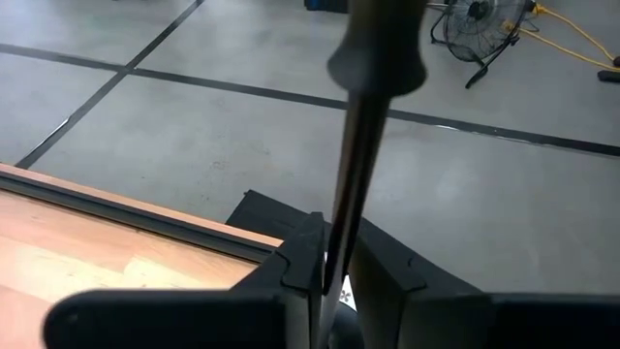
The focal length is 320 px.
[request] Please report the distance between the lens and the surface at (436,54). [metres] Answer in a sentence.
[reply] The surface at (436,54) appears at a camera distance of 2.061 metres.
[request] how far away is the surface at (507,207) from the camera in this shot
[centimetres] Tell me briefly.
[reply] The surface at (507,207) sits 135.6 centimetres from the camera.
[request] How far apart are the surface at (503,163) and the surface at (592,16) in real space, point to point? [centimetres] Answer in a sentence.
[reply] The direct distance between the surface at (503,163) and the surface at (592,16) works out to 187.5 centimetres.
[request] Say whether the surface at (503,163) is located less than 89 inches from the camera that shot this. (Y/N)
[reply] Y
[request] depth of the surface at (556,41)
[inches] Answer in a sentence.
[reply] The z-distance from the camera to the surface at (556,41) is 85.9 inches.
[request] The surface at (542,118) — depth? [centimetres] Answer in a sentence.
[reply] Relative to the camera, the surface at (542,118) sits at a depth of 170.1 centimetres.
